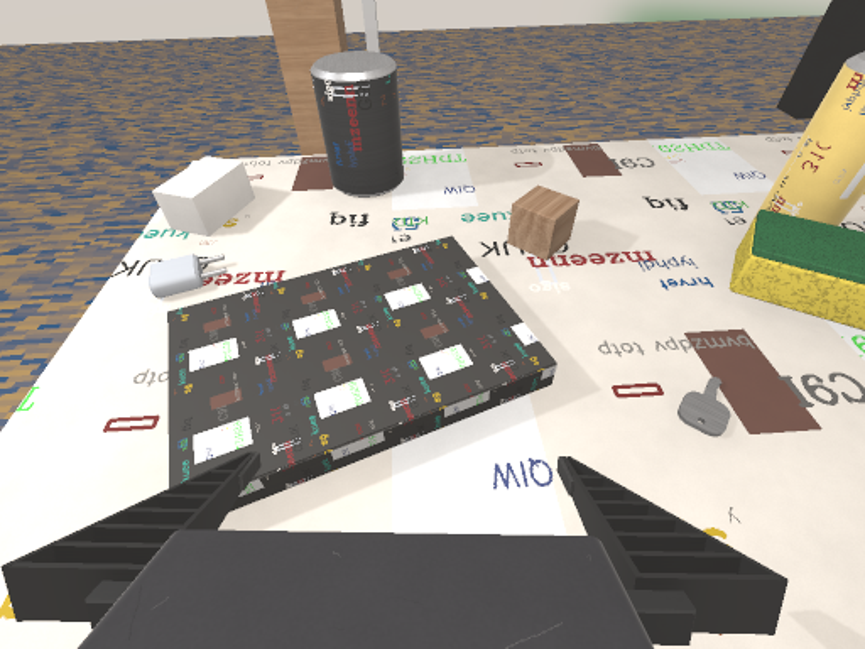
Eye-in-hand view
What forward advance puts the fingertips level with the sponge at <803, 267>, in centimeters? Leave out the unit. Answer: 14.8
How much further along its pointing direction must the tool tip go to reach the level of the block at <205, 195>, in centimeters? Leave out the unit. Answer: 24.2
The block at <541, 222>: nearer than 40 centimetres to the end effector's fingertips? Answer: yes
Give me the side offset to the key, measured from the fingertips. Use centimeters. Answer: right: 16.4
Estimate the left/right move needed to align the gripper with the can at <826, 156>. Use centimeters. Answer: right: 27.8
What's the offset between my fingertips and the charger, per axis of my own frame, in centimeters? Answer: left: 18.2, up: 4.5 and forward: 17.9
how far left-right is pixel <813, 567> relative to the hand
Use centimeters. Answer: right: 17.9
